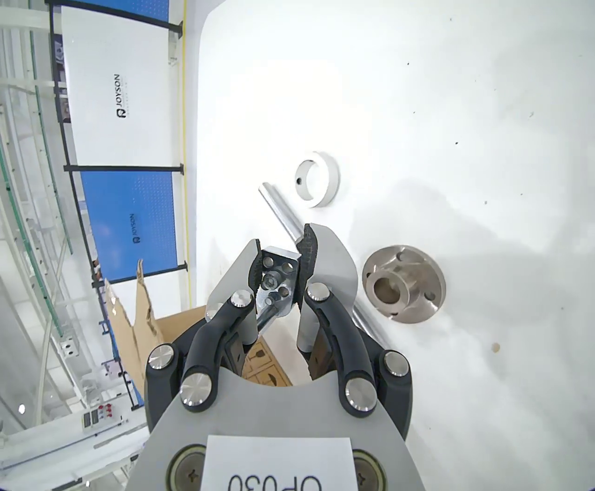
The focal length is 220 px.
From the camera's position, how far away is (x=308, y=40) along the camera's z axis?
190 mm

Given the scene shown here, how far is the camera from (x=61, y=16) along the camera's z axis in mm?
1648

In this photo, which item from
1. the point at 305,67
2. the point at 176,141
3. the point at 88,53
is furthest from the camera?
the point at 176,141

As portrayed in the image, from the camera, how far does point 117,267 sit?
275.6cm

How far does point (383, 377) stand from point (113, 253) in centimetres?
335.1

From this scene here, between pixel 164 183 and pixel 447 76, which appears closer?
pixel 447 76

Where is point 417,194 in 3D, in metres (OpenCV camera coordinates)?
(0.087, -0.027, 0.143)

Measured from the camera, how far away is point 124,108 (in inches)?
87.07

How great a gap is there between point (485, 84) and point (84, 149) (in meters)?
3.03

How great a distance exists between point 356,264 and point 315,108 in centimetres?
14.4

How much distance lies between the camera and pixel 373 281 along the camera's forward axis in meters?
0.15

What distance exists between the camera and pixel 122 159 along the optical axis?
2.38 meters

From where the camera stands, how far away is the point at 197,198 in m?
0.50

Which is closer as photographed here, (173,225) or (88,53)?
(88,53)

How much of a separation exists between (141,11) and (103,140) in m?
1.30

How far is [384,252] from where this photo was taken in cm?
15.8

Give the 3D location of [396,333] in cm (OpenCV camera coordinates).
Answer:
(8.7, 7.6, 16.9)

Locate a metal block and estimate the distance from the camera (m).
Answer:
(274,279), 0.123 m
